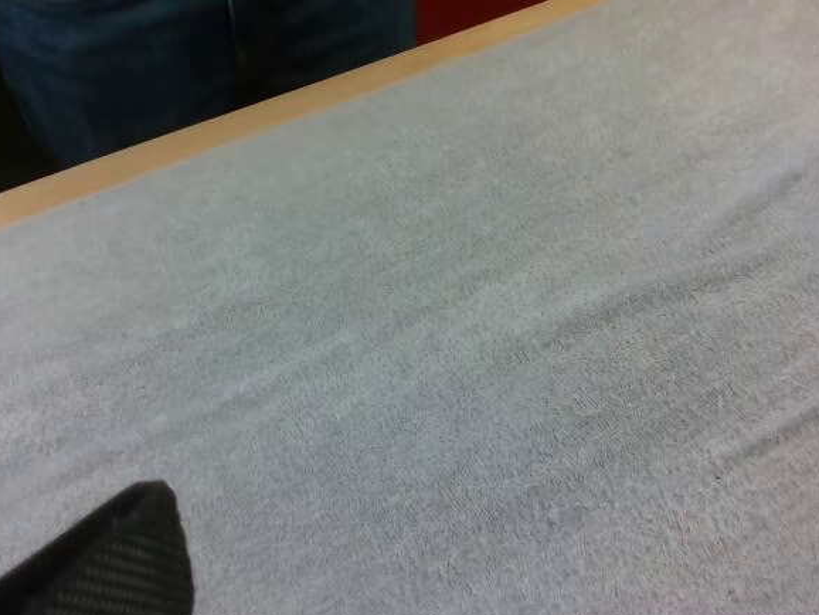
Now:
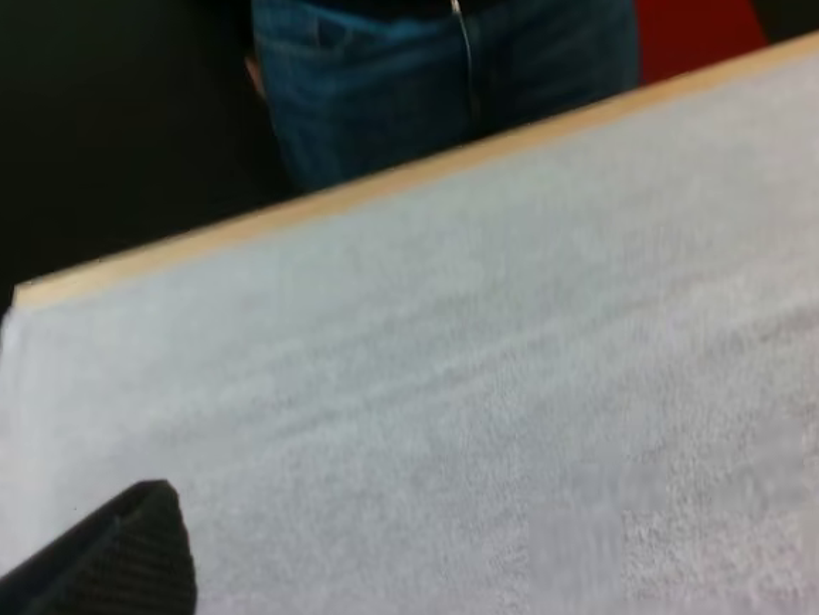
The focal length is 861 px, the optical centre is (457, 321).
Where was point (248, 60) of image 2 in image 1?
out of view
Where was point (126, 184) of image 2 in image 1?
out of view
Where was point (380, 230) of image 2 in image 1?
[146, 217]
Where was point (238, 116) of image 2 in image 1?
out of view
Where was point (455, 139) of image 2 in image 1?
[223, 92]
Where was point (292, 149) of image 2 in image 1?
[31, 103]
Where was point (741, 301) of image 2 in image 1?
[525, 302]
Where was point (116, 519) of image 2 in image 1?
on the gripper
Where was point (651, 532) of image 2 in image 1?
[449, 567]
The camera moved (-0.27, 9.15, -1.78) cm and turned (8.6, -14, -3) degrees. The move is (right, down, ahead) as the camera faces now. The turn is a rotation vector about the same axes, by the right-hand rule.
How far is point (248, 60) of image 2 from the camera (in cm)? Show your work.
Same point in image 1: out of view, so can't triangulate
Estimated depth ≈ 94.2 cm
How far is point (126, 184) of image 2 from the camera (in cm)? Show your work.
Same point in image 1: out of view, so can't triangulate
Estimated depth ≈ 100.0 cm
